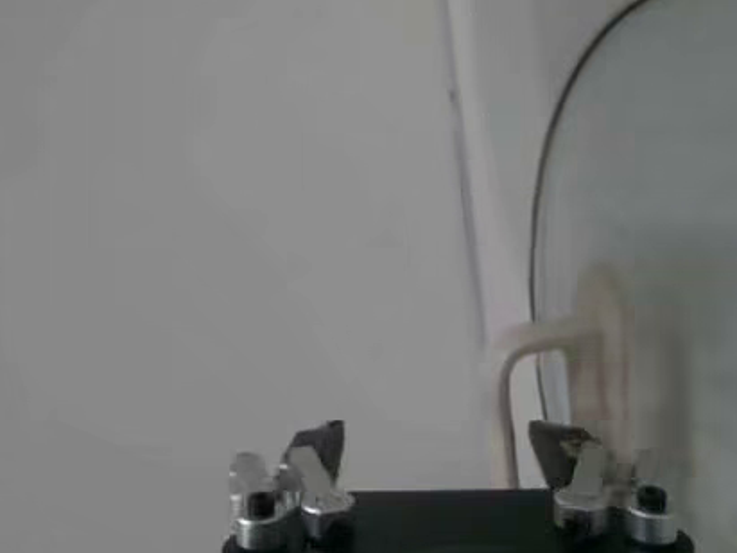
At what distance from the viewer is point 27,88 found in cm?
46.1

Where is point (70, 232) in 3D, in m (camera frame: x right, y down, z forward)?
(-0.233, -0.034, 0.479)

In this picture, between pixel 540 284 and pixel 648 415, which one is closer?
pixel 648 415

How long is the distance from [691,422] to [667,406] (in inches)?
0.52

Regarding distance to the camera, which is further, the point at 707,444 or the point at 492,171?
the point at 492,171

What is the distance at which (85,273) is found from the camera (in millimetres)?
484

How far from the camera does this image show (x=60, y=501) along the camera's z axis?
51.1 cm

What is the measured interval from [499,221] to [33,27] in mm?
371

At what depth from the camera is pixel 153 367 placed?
500 millimetres

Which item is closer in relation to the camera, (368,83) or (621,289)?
(621,289)

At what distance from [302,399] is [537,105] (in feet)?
1.039

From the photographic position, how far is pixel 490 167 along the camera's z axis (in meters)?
0.420

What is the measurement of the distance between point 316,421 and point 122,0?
36.3cm

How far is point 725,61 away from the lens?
160 millimetres

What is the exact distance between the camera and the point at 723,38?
0.523 ft

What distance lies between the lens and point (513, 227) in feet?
1.253

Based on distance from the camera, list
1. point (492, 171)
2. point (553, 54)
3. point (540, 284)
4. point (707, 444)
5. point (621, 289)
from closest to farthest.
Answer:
point (707, 444), point (621, 289), point (553, 54), point (540, 284), point (492, 171)

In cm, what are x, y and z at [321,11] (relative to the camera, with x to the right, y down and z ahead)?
(-3.5, -20.4, 46.8)

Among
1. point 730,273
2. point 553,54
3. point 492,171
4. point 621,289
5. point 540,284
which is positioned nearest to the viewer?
point 730,273

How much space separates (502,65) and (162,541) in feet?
1.565

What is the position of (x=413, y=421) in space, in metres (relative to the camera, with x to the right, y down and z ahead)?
(0.041, 0.129, 0.523)

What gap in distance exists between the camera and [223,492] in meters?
0.521

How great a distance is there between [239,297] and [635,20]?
14.60 inches
